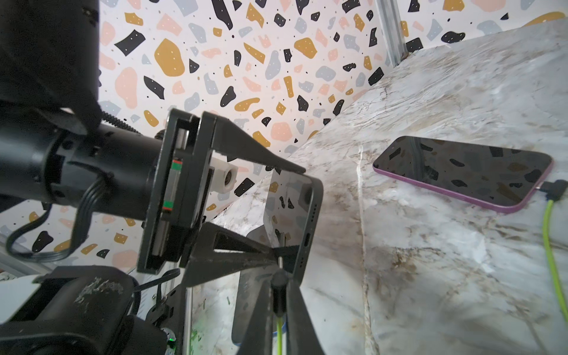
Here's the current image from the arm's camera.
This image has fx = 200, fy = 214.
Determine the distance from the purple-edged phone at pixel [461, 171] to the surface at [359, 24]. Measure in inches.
I'd say 19.7 inches.

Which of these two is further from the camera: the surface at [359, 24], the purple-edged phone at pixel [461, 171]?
It's the surface at [359, 24].

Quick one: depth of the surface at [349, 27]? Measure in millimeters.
Maybe 530 millimeters.

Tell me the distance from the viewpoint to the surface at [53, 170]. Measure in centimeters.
About 11.3 centimeters.

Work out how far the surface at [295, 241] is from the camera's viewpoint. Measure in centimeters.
About 14.3 centimeters.

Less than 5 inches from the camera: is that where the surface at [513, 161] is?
no

